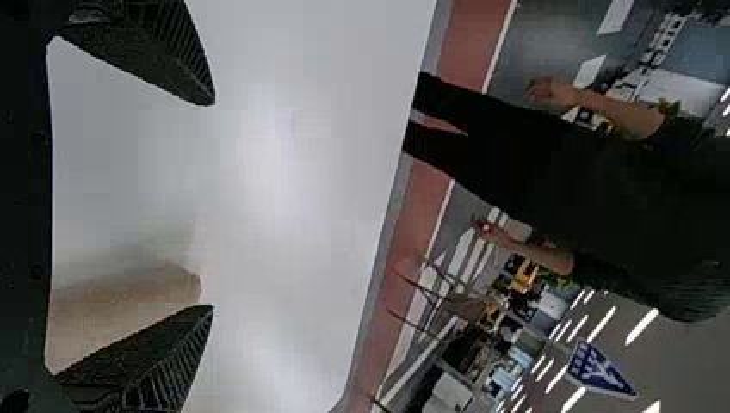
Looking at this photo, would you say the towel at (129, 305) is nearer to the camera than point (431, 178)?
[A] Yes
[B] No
A
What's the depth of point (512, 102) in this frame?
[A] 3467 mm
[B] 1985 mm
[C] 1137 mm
A
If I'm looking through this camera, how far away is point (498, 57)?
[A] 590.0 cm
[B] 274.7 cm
B
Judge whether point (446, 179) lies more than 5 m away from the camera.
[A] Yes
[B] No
B
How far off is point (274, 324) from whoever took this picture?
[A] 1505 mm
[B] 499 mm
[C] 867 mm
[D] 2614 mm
B
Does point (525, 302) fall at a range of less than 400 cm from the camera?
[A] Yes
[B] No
B
